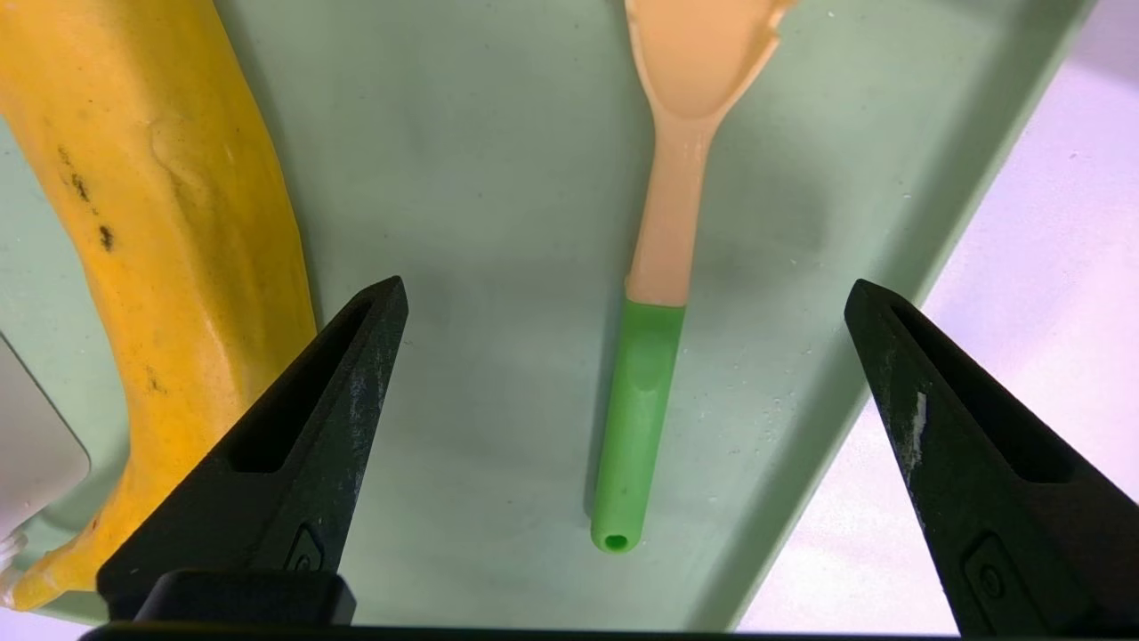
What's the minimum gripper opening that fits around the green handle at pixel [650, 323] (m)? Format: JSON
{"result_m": 0.014}
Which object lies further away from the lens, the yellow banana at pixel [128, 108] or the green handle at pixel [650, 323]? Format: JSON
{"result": "green handle"}
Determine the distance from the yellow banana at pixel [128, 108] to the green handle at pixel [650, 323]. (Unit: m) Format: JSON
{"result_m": 0.106}
